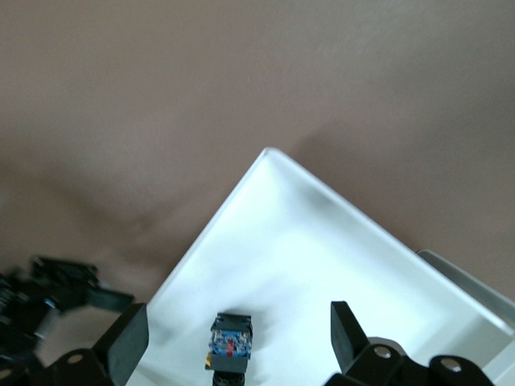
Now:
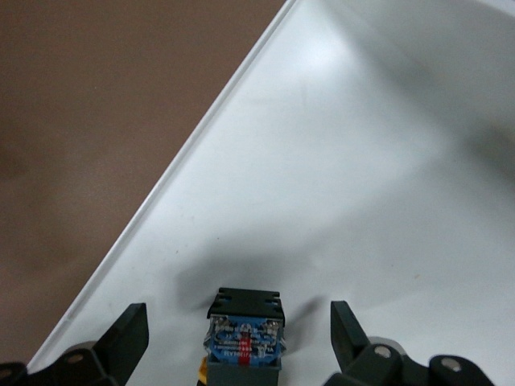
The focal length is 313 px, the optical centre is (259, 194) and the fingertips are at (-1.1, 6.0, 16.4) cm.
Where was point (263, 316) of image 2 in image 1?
[240, 330]
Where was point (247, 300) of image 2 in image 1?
[232, 321]
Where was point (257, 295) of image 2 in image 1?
[238, 318]
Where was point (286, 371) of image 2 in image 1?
[254, 361]
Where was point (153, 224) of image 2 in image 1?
[181, 278]
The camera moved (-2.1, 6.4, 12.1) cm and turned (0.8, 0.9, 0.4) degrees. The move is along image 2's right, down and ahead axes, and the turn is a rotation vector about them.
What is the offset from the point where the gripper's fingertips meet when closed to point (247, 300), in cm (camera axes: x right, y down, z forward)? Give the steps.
Match in image 1: (232, 321)
Lens distortion: small, but the shift is too small to rely on once the turn is undone
Estimated depth ≈ 17.3 cm
Right of the camera = (x − centre x) × depth / focal length = (247 − 259) × 17.3 / 313 = -0.7 cm
Down from the camera = (y − centre y) × depth / focal length = (300 − 194) × 17.3 / 313 = 5.9 cm
Offset = (right, down, depth) − fingertips = (-0.7, 5.9, 17.3) − (-1.1, 6.0, 16.4) = (0.4, -0.1, 0.9) cm
Between the fingers? maybe
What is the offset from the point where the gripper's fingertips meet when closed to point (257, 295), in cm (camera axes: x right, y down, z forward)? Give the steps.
Match in image 1: (238, 318)
Lens distortion: small, but the shift is too small to rely on once the turn is undone
Estimated depth ≈ 18.1 cm
Right of the camera = (x − centre x) × depth / focal length = (257 − 259) × 18.1 / 313 = -0.1 cm
Down from the camera = (y − centre y) × depth / focal length = (295 − 194) × 18.1 / 313 = 5.8 cm
Offset = (right, down, depth) − fingertips = (-0.1, 5.8, 18.1) − (-1.1, 6.0, 16.4) = (1.0, -0.2, 1.7) cm
Between the fingers? no
